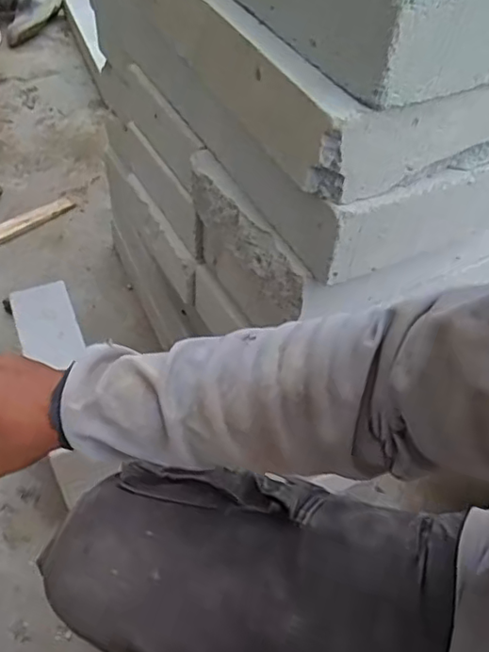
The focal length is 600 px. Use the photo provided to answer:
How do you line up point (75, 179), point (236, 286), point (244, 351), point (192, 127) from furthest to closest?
point (75, 179), point (236, 286), point (192, 127), point (244, 351)

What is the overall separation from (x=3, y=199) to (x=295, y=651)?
110.0 cm

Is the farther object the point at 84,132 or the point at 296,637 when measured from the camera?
the point at 84,132

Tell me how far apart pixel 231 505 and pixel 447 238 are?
289 mm

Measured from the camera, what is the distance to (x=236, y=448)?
369 mm

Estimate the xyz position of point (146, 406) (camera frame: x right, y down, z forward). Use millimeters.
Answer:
(-61, 49, 368)

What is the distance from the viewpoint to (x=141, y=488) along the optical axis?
48.0 cm

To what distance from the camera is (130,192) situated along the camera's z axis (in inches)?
32.36

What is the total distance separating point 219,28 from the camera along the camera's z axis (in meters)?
0.471

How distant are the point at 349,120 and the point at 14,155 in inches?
45.68

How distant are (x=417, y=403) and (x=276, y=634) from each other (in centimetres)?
23.1

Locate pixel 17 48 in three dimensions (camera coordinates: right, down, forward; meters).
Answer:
(-0.692, -0.845, 1.721)

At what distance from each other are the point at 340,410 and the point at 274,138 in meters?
0.219

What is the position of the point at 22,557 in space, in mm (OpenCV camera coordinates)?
(-290, 298, 782)

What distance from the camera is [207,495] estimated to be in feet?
1.544

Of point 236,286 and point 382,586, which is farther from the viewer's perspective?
point 236,286

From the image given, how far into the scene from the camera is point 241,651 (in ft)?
1.416

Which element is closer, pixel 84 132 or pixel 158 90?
pixel 158 90

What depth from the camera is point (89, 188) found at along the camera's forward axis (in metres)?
1.296

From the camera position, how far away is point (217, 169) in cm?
59.1

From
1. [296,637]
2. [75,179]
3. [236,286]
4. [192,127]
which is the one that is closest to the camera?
[296,637]

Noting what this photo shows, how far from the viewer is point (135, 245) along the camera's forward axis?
1.000 metres

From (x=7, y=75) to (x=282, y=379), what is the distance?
1639 millimetres
